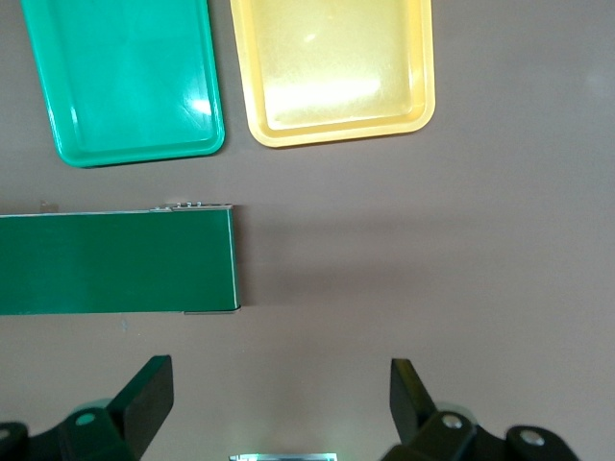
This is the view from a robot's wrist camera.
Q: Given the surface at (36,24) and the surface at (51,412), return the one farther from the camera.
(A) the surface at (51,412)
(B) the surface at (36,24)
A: A
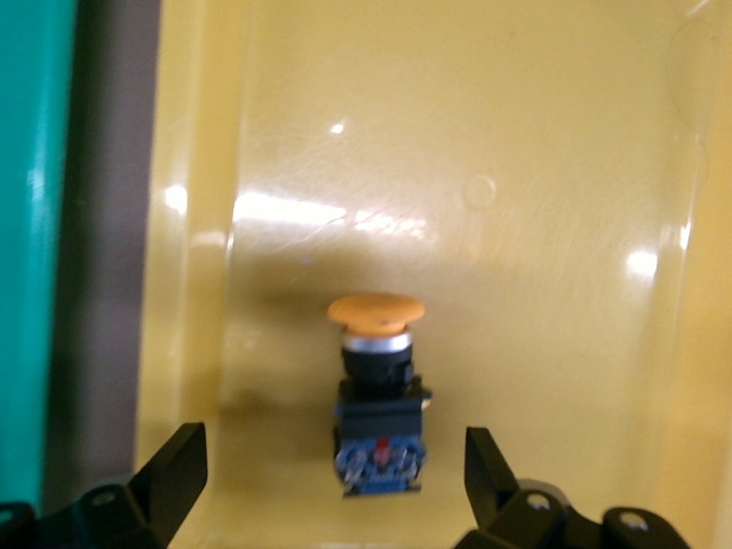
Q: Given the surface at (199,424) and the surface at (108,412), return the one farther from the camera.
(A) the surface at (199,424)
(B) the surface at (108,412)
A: B
